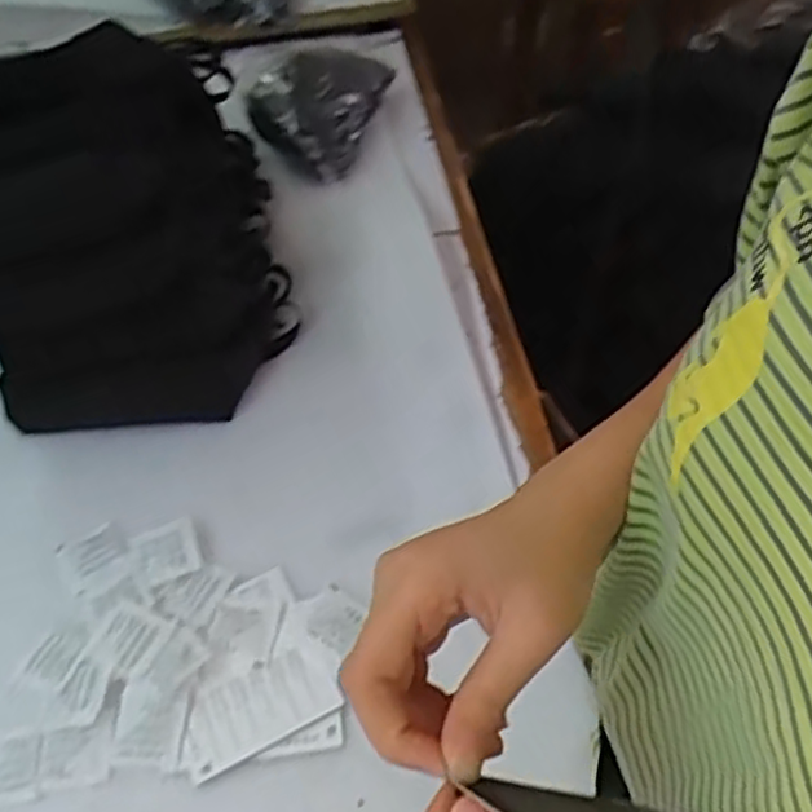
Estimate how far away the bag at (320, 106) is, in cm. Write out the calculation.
Edge pixels: (360, 54), (304, 173)
Physical span ≈ 12.0 cm
Span in the image = sqrt((360 - 304)^2 + (173 - 54)^2) = 132 px
Focal length ≈ 870 px
Depth = focal length * physical span / span in the image = 870 * 12.0 / 132 = 79.1 cm
